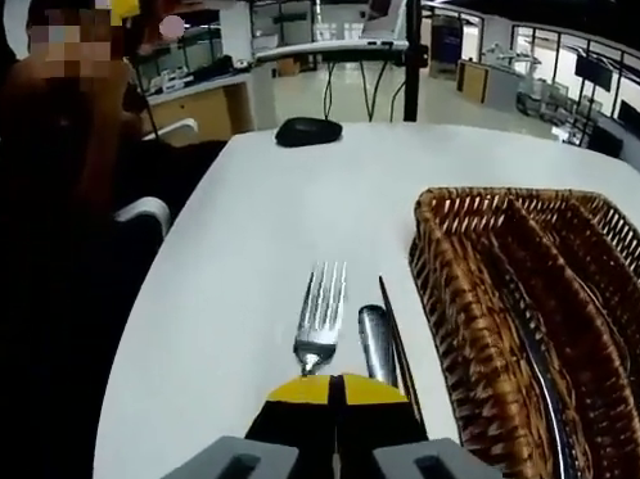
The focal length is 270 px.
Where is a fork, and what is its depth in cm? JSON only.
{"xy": [321, 313], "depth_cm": 16.7}
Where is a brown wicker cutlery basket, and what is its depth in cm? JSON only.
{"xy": [530, 261], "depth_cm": 15.8}
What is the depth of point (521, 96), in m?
3.584
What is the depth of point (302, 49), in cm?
36.8
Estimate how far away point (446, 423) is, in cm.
11.4
